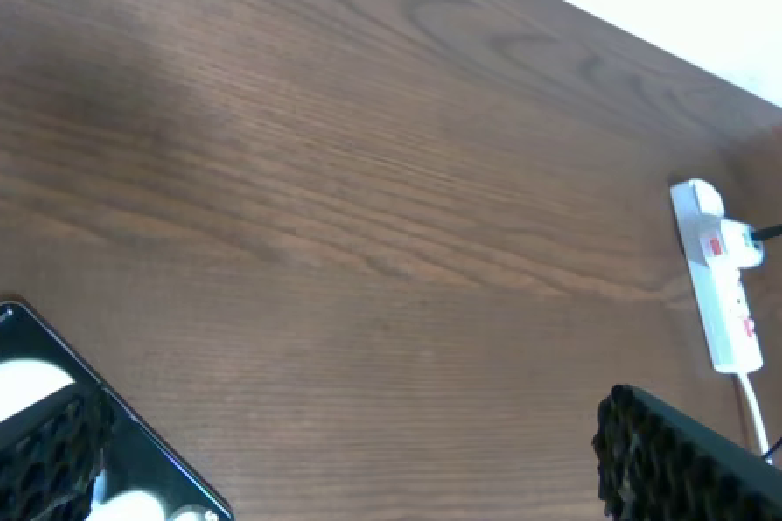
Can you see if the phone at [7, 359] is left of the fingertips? yep
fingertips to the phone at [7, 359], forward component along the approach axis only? Close to 13.7 centimeters.
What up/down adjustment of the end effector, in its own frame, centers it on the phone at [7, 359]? It's 10.4 centimeters down in the gripper's frame.
